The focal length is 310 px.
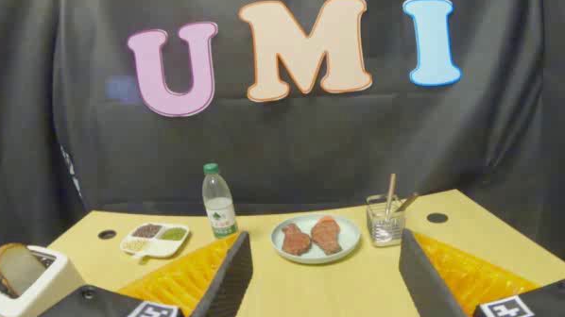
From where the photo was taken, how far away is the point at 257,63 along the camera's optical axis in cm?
87.4

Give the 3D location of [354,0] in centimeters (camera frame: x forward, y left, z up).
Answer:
(78.7, -20.2, 53.6)

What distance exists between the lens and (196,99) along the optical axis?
92.4cm

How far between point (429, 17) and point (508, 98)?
404mm

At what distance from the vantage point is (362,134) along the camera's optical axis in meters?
0.930

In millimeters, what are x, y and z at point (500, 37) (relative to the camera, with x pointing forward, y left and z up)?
(716, -671, 419)

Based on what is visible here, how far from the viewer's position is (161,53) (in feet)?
2.876

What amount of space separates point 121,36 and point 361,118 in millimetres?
848

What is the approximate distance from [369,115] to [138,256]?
2.589ft

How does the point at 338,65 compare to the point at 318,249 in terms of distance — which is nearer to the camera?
the point at 318,249

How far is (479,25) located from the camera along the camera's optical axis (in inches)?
29.69

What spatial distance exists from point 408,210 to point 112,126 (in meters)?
0.985

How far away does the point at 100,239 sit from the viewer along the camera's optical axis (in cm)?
75.8

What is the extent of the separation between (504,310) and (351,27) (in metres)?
0.913

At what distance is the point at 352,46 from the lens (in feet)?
2.746

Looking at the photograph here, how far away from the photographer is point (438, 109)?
0.874m

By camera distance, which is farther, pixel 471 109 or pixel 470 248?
pixel 471 109

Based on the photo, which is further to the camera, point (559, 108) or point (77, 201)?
point (77, 201)

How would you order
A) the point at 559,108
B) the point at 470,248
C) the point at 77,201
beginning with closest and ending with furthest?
the point at 470,248, the point at 559,108, the point at 77,201

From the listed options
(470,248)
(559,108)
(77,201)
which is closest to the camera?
(470,248)

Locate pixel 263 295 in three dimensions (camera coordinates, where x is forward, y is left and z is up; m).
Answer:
(0.552, 0.048, -0.309)

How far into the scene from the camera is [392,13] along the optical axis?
792mm

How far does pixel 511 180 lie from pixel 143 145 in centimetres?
129.0
